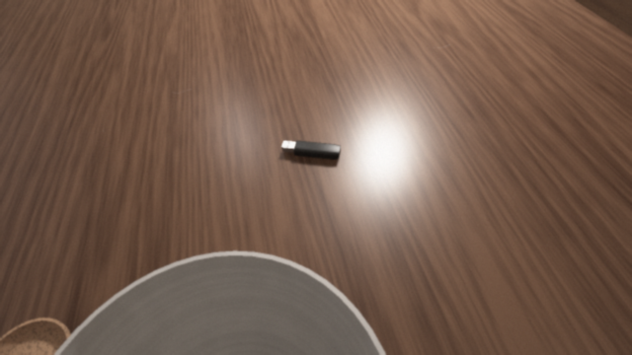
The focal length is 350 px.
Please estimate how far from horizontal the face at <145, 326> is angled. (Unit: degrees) 67
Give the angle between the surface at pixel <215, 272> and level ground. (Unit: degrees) 74
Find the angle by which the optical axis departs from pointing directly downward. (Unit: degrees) 39
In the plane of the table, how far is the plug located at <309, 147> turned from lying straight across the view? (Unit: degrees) 11
